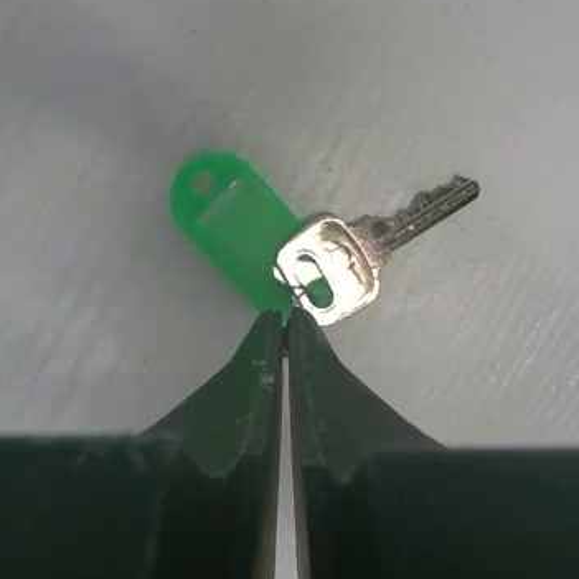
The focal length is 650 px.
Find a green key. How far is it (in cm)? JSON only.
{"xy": [228, 211], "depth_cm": 15.0}
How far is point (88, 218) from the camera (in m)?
0.15
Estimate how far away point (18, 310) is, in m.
0.15
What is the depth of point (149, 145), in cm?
14.7
